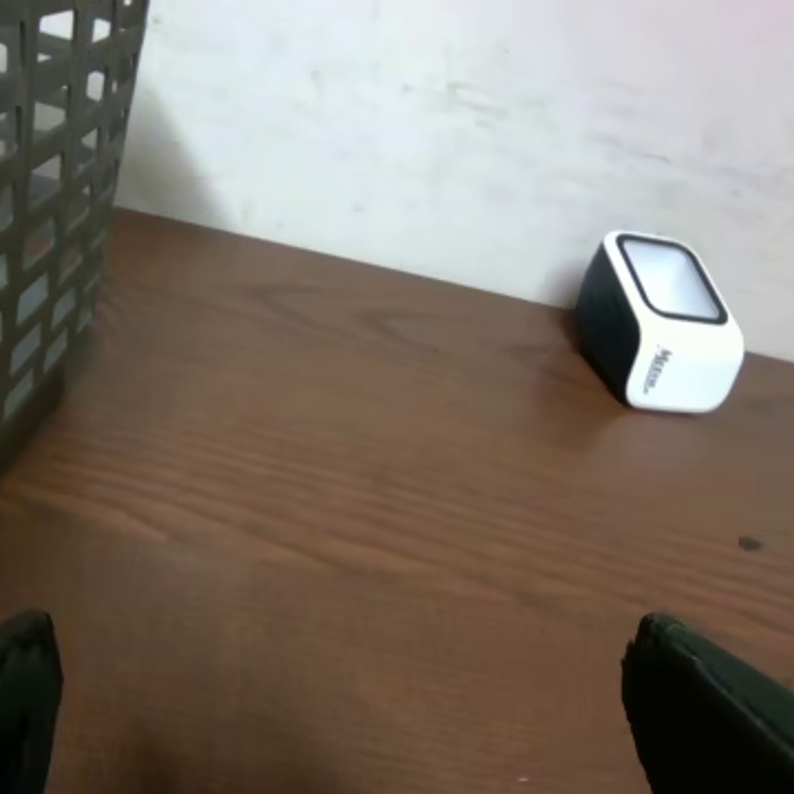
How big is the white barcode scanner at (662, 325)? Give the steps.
Physical span: about 12.0 cm
Opposite edges: (576, 308), (742, 341)
Span in the image = sqrt((742 - 576)^2 + (341 - 308)^2) = 169 px
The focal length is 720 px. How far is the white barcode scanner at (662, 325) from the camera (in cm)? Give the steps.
Distance from the camera = focal length * physical span / span in the image = 720 * 12.0 / 169 = 51.1 cm
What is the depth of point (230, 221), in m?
0.601
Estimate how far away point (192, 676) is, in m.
0.266
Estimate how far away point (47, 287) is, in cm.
29.2
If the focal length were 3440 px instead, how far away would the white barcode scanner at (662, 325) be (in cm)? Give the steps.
Distance from the camera = focal length * physical span / span in the image = 3440 * 12.0 / 169 = 244.3 cm
